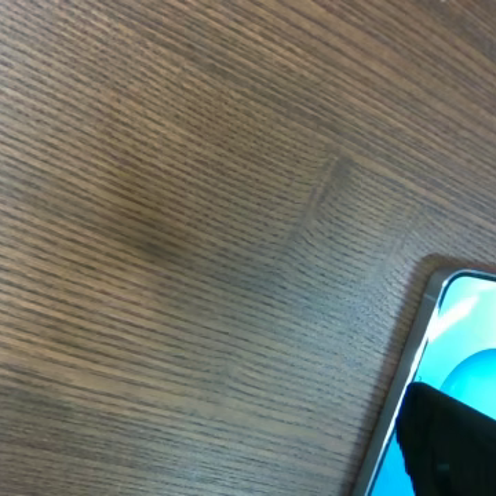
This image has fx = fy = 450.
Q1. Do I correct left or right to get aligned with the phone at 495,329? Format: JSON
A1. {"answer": "right"}

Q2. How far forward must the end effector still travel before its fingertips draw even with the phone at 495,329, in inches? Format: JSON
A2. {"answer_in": 2.4}

